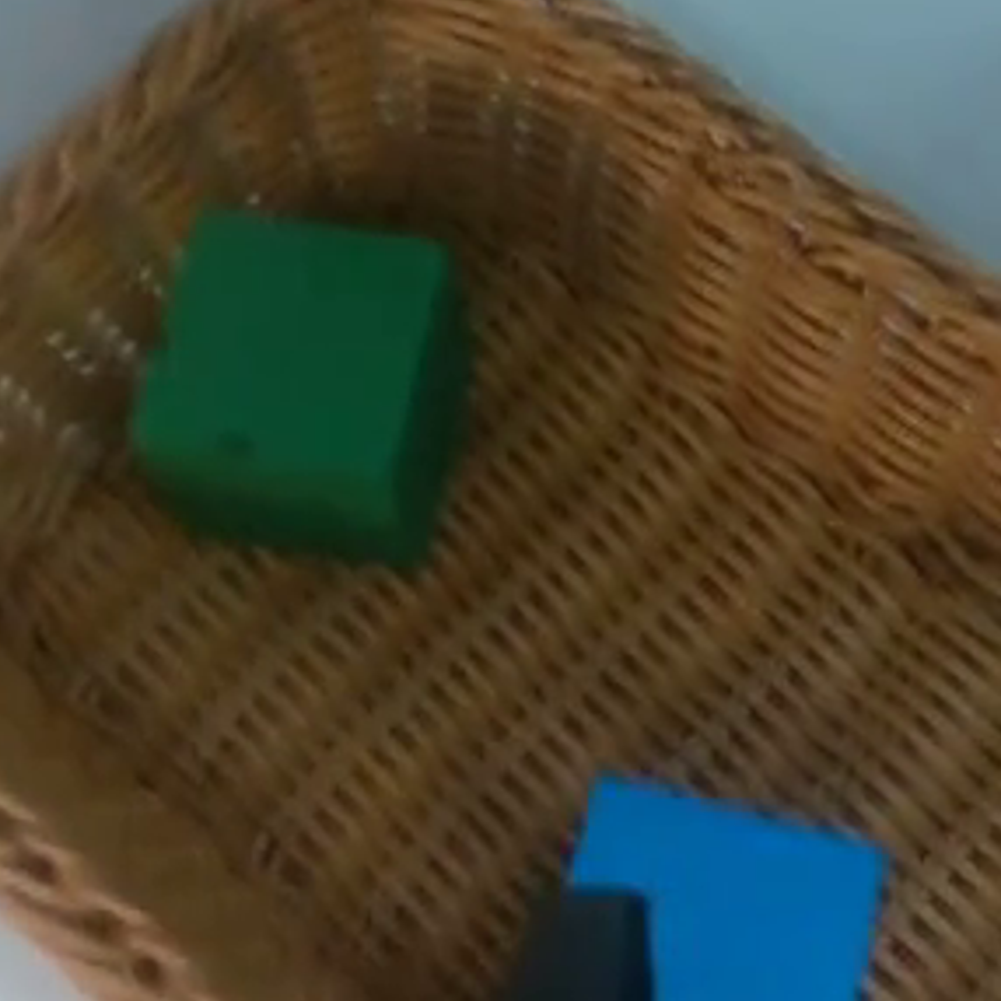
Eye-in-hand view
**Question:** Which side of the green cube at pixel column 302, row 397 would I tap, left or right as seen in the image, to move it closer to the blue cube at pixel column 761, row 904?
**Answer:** left

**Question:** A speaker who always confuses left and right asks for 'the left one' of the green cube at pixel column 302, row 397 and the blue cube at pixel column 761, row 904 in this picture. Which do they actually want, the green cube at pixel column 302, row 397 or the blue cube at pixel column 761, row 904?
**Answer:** the blue cube

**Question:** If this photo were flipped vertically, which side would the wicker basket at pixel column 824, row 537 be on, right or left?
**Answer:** right

